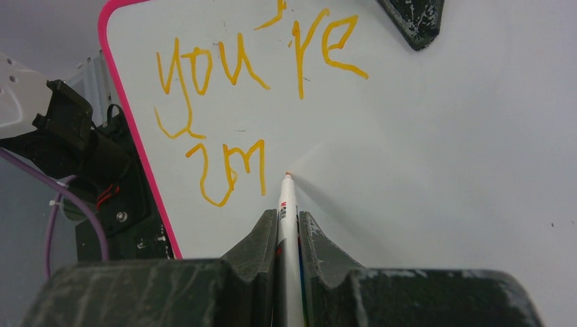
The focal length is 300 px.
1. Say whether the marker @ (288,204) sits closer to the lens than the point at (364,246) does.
yes
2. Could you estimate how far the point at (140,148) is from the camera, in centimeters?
21.1 centimeters
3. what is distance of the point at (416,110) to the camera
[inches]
5.9 inches
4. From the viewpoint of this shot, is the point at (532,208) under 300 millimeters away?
yes
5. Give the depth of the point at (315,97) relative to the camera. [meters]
0.162 meters
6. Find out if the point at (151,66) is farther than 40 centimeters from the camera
no
